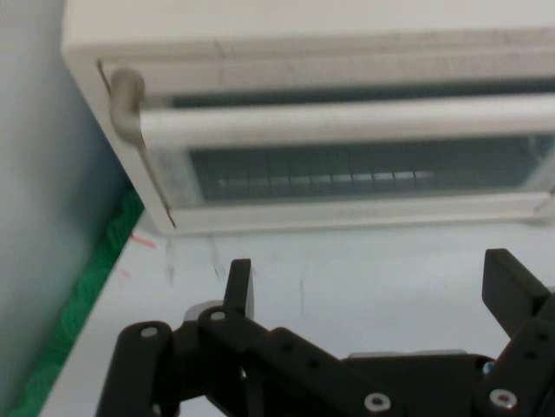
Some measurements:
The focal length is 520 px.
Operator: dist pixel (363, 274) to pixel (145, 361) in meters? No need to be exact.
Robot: 0.50 m
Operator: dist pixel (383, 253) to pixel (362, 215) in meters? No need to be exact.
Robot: 0.05 m
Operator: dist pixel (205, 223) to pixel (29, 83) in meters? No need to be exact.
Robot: 0.27 m
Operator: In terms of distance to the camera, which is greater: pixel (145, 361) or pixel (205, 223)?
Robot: Pixel (205, 223)
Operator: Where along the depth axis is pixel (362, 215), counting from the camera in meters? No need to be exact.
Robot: 0.60 m
